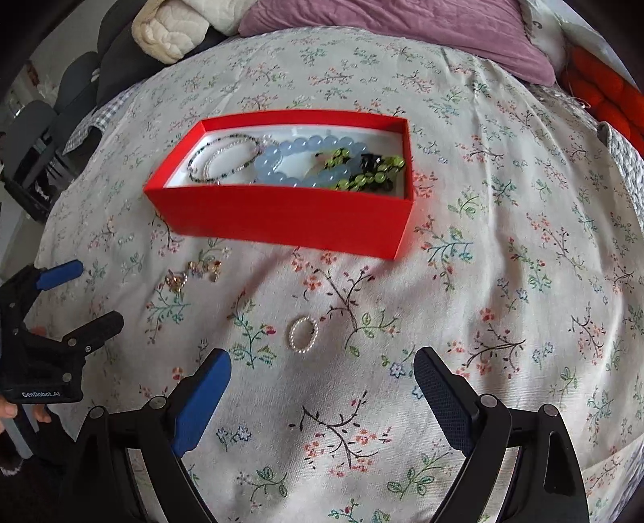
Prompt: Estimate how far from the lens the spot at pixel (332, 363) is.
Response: In this image, the depth of the spot at pixel (332, 363) is roughly 13.9cm.

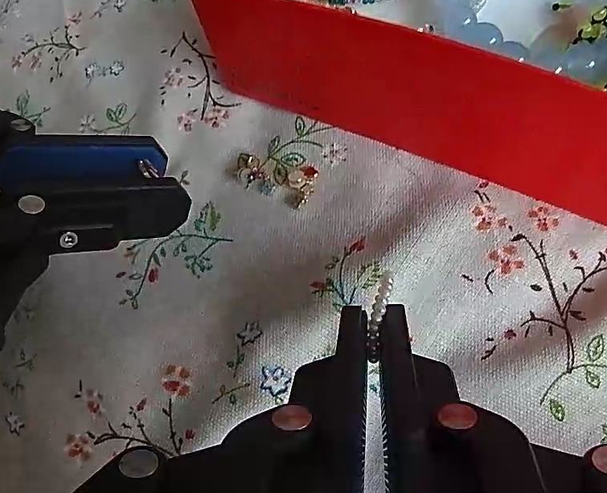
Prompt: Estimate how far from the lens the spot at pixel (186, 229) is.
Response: In this image, the depth of the spot at pixel (186, 229) is roughly 18.4cm.

